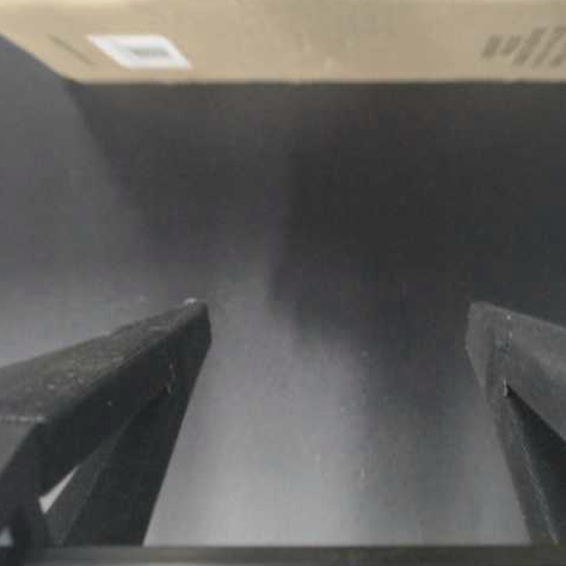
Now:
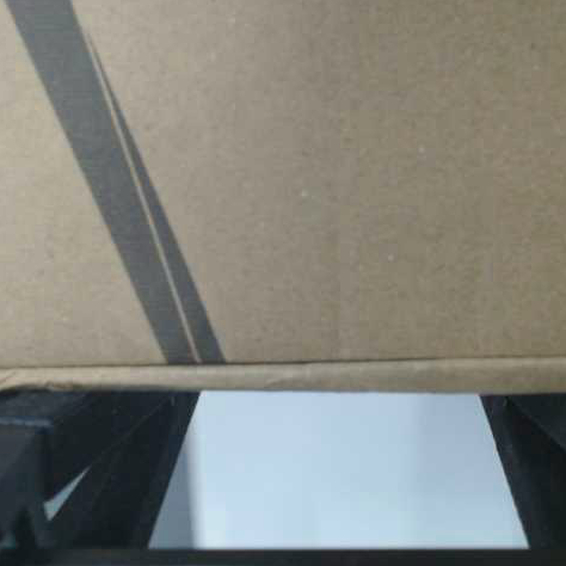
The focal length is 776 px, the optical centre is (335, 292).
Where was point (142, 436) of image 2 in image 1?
on the gripper
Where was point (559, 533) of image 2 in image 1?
on the gripper
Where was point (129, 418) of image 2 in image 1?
on the gripper
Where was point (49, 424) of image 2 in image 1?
on the gripper
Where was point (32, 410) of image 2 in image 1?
on the gripper
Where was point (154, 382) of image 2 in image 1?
moved
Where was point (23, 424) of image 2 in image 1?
on the gripper
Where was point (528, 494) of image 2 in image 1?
on the gripper
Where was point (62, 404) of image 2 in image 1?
on the gripper
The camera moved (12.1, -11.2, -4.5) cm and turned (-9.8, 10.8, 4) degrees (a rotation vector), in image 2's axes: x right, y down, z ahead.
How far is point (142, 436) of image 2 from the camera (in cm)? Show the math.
In image 1: it moves with the camera, so can't triangulate
Estimated depth ≈ 12.9 cm
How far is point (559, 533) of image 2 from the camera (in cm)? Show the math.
In image 1: it moves with the camera, so can't triangulate
Estimated depth ≈ 11.5 cm
